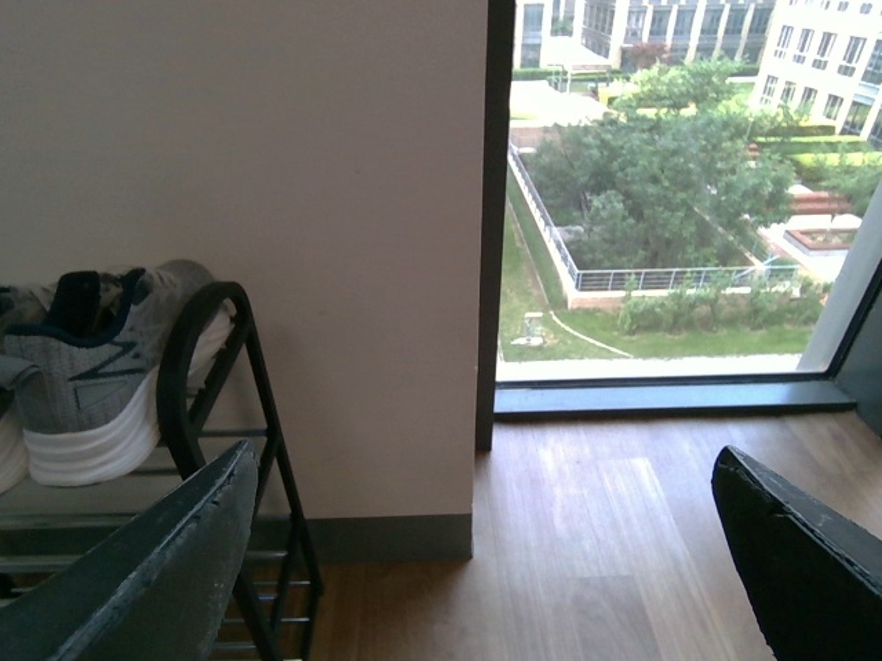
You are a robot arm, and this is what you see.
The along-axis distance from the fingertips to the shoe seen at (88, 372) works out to 21 cm.
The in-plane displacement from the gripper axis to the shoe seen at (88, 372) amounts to 23 cm to the left and 12 cm down.
